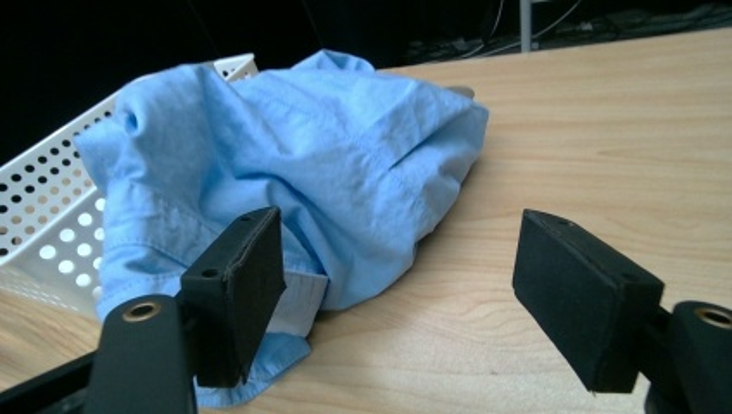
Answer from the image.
Locate the shirt with one point. Answer "n/a" if you can't see it.
Answer: (285, 164)
What's the camera depth reading for the point at (202, 297) (centimetres)?
Answer: 6.6
If you measured from the camera, would the point at (201, 285) or the point at (325, 271) be closer?
Answer: point at (201, 285)
